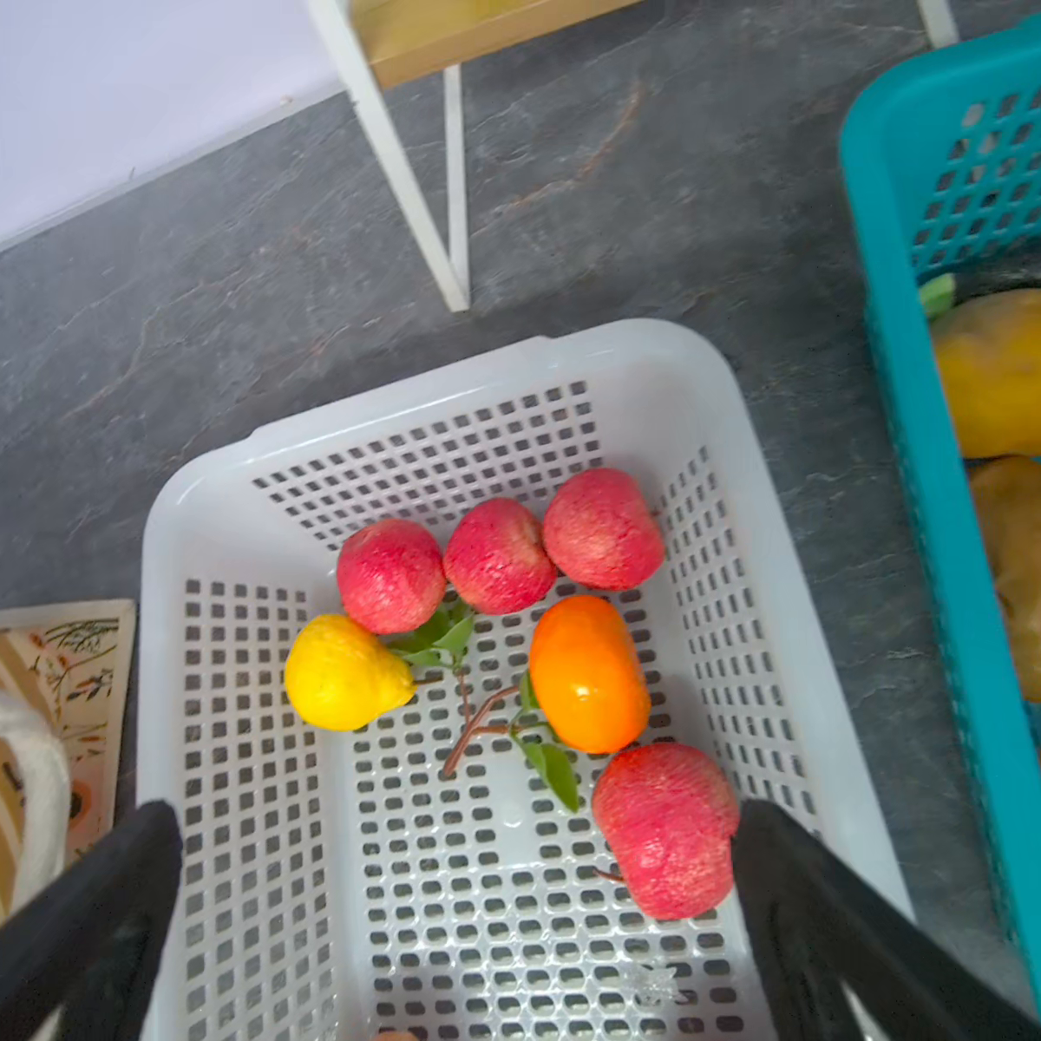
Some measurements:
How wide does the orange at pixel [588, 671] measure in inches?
The orange at pixel [588, 671]: about 2 in.
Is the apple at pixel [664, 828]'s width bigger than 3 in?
No.
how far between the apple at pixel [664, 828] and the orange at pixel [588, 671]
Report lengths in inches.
2 in or so.
